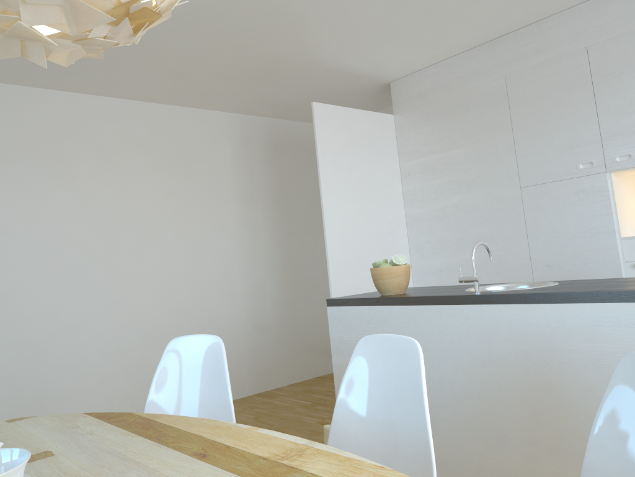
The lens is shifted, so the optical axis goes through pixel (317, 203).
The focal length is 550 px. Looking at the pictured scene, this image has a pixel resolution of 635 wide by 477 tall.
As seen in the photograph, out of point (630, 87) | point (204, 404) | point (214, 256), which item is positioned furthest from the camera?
point (214, 256)

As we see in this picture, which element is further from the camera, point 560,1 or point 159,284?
point 159,284

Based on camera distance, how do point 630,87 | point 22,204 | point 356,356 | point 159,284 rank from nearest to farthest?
point 356,356 < point 630,87 < point 22,204 < point 159,284

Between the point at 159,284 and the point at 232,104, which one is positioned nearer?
the point at 159,284

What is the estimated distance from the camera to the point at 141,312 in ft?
14.9

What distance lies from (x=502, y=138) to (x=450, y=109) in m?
0.54

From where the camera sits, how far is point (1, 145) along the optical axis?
4035mm

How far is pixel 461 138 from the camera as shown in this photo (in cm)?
439

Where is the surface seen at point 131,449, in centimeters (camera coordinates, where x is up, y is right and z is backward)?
(-61, -46, -136)

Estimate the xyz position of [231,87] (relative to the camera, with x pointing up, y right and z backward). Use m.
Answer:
(0.99, -0.73, -4.69)

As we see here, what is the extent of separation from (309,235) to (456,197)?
6.24 ft

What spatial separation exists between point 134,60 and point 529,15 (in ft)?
9.15

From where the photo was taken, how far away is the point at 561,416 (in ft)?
6.50

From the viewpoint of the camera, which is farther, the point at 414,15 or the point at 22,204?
the point at 22,204

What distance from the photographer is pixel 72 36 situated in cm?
104

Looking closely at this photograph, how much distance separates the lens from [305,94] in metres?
5.06

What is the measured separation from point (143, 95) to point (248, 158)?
1224 mm

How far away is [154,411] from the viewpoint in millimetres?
2183

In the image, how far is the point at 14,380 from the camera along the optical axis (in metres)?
3.87

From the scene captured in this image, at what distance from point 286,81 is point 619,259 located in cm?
284

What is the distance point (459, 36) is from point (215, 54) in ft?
5.89

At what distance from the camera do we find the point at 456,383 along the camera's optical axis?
2316 mm

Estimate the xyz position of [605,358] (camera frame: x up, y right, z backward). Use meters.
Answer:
(-0.52, 0.98, -1.87)
